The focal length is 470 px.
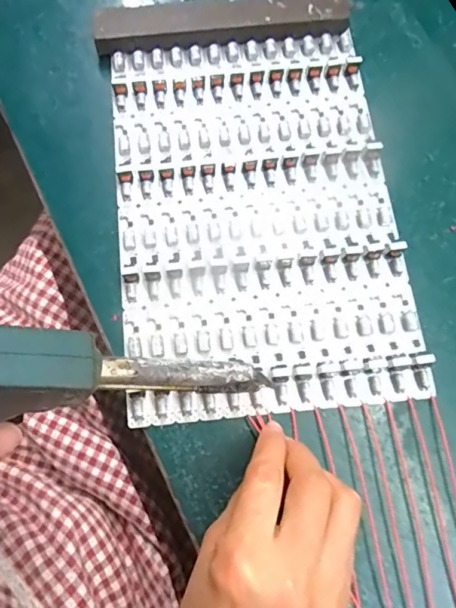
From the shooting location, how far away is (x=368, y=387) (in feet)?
0.998

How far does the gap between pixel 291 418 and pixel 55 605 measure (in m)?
0.190

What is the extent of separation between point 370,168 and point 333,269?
8.3cm

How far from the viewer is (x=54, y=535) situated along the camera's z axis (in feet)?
1.055

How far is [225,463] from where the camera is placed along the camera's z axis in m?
0.293

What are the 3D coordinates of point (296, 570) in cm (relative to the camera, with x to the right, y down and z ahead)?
(3.0, 11.6, 21.7)

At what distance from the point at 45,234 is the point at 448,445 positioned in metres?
0.327

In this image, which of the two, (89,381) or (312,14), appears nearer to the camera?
(89,381)

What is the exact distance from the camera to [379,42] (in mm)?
364

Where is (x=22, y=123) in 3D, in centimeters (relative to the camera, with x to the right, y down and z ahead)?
(-15.4, -13.6, 33.3)

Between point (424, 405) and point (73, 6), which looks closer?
point (424, 405)

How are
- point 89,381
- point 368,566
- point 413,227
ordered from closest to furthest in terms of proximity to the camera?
point 89,381 < point 368,566 < point 413,227

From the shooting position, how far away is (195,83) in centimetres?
34.3

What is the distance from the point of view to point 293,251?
1.055 feet

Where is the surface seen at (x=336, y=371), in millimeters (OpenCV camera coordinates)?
(68, 42, 305)

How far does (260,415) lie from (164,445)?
6.2cm

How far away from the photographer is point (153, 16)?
1.150 feet

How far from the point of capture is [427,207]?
0.337 meters

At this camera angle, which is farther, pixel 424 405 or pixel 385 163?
pixel 385 163

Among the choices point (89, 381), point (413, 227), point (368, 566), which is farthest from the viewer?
point (413, 227)

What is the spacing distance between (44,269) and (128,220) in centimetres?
9.5

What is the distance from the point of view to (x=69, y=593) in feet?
0.999

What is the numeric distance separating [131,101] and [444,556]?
1.184ft
